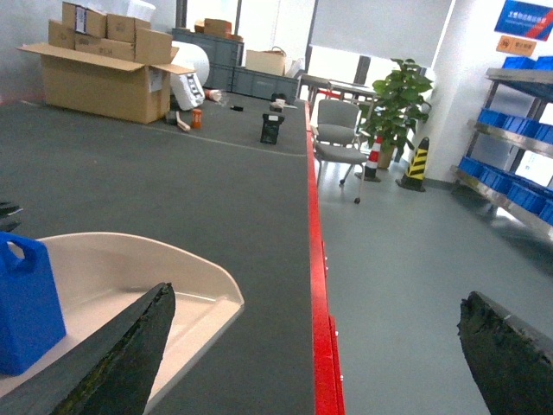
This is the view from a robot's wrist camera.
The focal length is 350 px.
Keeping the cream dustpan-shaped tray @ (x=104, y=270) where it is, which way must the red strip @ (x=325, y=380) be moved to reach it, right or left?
left
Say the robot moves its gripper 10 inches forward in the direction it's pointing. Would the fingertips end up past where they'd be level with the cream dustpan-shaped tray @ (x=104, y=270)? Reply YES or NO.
YES
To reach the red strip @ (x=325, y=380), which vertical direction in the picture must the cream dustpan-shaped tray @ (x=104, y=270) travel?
down
